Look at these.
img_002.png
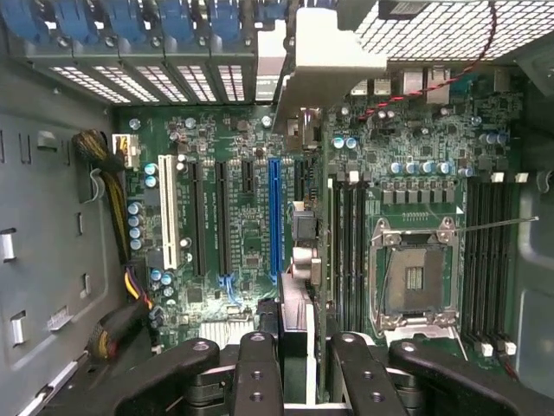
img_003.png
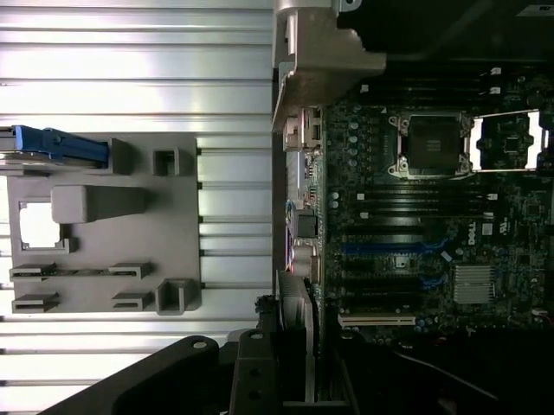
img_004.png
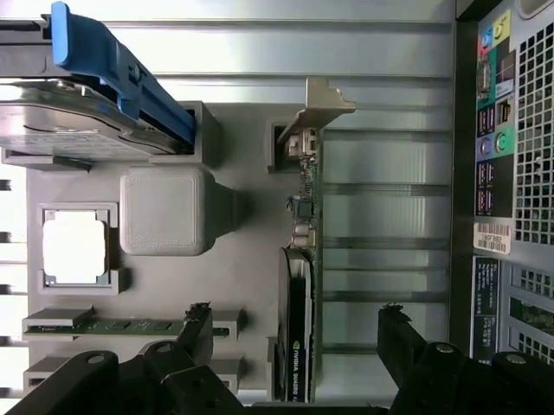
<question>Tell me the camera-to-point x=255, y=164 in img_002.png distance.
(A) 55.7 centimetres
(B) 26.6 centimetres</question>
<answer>(B)</answer>
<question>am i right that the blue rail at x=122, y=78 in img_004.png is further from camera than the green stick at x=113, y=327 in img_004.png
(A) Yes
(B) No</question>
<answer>(B)</answer>
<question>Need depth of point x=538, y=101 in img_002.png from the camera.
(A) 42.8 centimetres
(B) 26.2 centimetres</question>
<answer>(B)</answer>
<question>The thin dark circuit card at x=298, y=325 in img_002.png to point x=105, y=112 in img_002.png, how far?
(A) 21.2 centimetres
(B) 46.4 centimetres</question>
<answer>(A)</answer>
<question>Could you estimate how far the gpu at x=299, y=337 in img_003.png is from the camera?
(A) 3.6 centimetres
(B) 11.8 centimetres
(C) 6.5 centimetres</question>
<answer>(B)</answer>
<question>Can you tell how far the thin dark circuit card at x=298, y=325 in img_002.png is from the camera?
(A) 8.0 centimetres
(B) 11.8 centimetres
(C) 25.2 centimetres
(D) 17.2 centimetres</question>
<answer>(B)</answer>
